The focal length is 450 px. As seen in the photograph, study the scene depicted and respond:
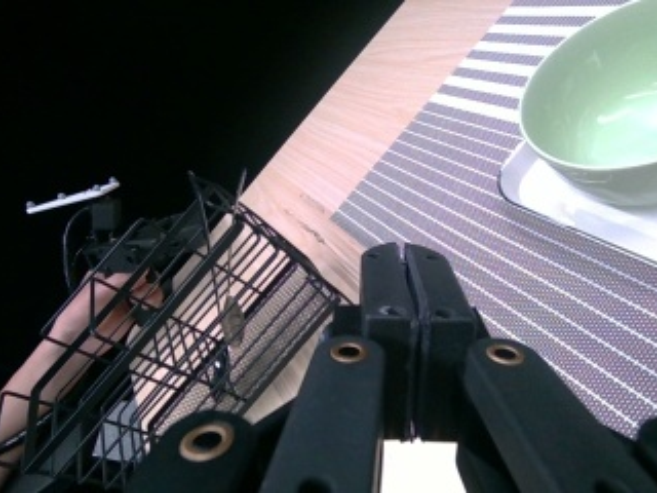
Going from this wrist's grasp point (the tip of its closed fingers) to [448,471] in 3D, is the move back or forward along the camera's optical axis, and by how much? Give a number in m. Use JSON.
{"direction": "forward", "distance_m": 0.133}

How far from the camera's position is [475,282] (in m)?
0.30

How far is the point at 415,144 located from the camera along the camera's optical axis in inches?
16.29

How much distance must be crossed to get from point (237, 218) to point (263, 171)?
320 mm

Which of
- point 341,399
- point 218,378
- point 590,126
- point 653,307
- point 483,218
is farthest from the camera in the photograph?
point 218,378

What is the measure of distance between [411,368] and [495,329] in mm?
212

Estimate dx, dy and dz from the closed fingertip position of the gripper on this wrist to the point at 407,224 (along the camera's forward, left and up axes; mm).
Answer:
(256, -50, 24)

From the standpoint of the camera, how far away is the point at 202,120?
1.10 meters

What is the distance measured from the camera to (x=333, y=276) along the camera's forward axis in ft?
1.29

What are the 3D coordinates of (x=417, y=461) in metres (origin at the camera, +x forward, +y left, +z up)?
(0.259, -0.053, -0.126)

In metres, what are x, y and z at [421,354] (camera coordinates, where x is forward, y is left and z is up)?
(0.078, -0.017, -0.019)

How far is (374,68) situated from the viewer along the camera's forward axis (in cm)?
54.3

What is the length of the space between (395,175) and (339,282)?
0.11 metres

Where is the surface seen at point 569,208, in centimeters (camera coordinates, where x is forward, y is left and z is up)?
(27.5, -15.4, 2.4)

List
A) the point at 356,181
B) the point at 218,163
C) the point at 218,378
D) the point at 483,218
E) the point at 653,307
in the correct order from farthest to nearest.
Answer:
the point at 218,163 > the point at 356,181 > the point at 218,378 > the point at 483,218 > the point at 653,307

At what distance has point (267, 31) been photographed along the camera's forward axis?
1.09 m

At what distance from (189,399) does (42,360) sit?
179mm

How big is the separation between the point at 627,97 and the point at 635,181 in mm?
98

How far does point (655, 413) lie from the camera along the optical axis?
19.7 centimetres

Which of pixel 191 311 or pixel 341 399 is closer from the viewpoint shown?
pixel 341 399

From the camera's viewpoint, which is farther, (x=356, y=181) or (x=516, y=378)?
(x=356, y=181)

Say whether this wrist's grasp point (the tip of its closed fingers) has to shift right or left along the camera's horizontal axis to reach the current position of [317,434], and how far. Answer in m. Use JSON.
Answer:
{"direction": "left", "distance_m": 0.017}

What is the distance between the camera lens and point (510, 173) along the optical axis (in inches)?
12.08

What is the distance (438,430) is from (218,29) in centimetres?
112.4

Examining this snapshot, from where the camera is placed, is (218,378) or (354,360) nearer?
(354,360)

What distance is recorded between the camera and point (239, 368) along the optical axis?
405 millimetres

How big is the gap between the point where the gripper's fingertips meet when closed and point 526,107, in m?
0.20
